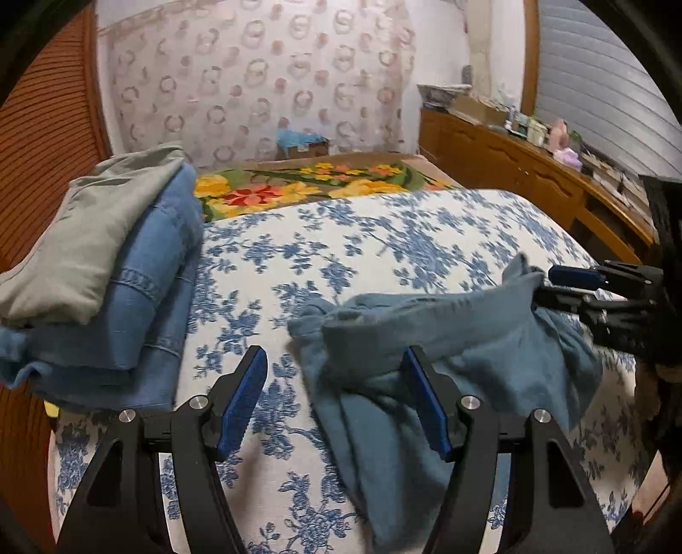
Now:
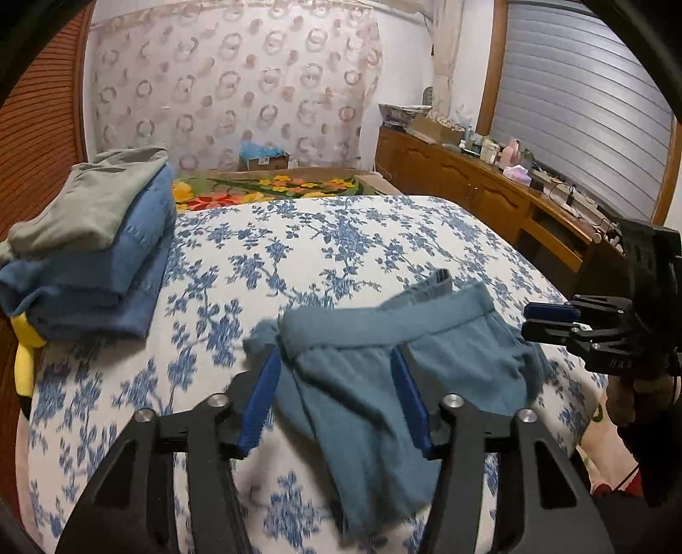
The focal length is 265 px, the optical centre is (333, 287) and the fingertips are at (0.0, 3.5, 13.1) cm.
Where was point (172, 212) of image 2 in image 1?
[194, 227]
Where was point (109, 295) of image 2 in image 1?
[112, 372]
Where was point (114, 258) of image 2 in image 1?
[110, 324]
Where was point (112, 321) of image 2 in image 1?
[123, 401]
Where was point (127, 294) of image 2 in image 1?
[140, 360]
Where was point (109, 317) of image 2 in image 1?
[119, 396]
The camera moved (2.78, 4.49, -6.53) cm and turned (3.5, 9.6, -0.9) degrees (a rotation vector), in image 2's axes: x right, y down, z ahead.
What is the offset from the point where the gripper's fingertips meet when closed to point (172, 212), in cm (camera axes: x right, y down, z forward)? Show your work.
Same point in image 1: (194, 227)
Lens distortion: too large to triangulate
Estimated depth ≈ 25.7 cm
Right of the camera ≈ -18.7 cm
Down from the camera ≈ -8.8 cm
From the fingertips = (right, down, depth) - fingertips = (-18.7, -8.8, 25.7) - (0.0, 3.5, 13.1) = (-18.7, -12.3, 12.6) cm
Between the fingers? no
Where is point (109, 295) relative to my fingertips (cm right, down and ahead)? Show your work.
Same point in image 1: (112, 372)
Lens distortion: too large to triangulate
Estimated depth ≈ 14.4 cm
Right of the camera ≈ -16.7 cm
Down from the camera ≈ 0.6 cm
From the fingertips = (right, down, depth) - fingertips = (-16.7, 0.6, 14.4) - (0.0, 3.5, 13.1) = (-16.7, -2.9, 1.3) cm
Between the fingers? no
